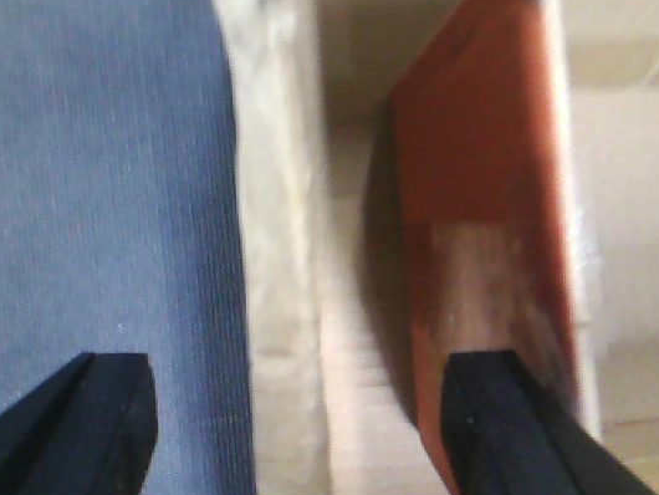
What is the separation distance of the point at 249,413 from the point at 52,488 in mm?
186

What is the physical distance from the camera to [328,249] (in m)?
0.26

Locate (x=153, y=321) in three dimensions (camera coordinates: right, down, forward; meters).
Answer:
(-0.076, 0.032, 0.262)

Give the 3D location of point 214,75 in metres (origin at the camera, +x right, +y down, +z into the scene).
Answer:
(-0.049, -0.073, 0.256)

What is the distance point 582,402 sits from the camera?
0.11m

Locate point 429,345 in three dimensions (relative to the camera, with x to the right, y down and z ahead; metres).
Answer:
(0.036, 0.035, 0.227)

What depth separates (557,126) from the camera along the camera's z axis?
11.5 cm

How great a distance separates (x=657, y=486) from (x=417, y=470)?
0.299 feet

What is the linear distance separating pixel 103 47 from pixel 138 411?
0.20 meters

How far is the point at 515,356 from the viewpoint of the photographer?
0.11 meters

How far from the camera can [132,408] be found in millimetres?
92

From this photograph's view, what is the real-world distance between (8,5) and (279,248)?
0.22 m

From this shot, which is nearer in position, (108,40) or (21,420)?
(21,420)

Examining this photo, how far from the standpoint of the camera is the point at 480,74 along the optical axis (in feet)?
0.47

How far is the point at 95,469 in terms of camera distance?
77 mm

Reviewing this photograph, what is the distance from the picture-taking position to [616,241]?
27.8cm

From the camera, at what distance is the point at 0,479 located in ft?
0.23

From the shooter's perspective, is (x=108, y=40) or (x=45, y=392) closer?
(x=45, y=392)

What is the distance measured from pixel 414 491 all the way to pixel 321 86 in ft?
0.57

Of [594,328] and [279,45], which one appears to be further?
[594,328]

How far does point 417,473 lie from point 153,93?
0.20m
